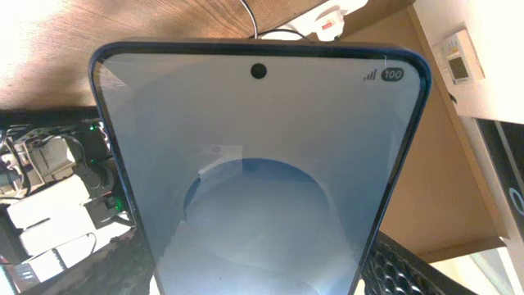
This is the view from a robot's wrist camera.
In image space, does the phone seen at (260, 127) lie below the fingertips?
No.
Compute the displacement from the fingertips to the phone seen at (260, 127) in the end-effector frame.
I can touch the phone seen at (260, 127) with my fingertips by moving 0.000 m right, 0.046 m up and 0.006 m back.
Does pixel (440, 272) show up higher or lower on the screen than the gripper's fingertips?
Pixel (440, 272) is lower in the photo.
